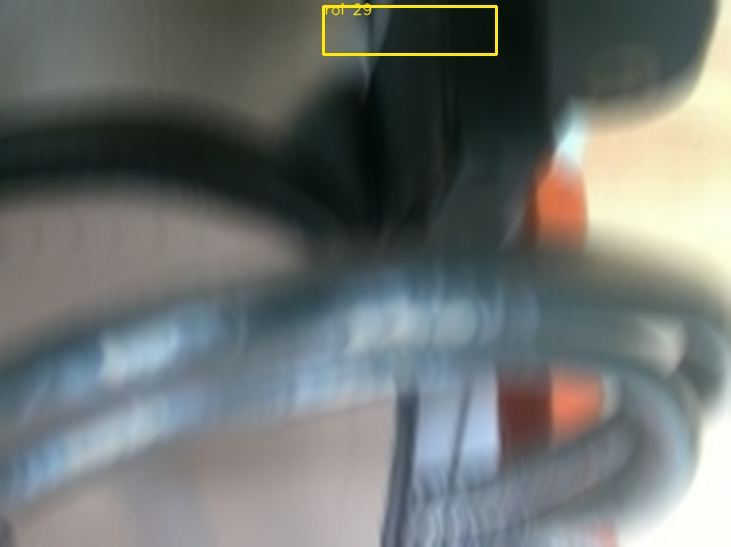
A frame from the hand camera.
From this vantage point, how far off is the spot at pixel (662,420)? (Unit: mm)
Approx. 73 mm.
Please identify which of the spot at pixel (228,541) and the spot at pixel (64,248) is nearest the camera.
The spot at pixel (64,248).
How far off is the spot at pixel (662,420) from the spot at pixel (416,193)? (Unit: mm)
Approx. 28 mm.
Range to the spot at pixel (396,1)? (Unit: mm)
Approx. 89 mm.
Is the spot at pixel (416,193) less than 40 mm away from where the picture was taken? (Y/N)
N.
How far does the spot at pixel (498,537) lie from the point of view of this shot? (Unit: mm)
Approx. 99 mm.
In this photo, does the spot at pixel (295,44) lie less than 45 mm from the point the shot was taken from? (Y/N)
N.
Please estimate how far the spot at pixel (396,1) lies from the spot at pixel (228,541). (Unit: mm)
Approx. 65 mm.
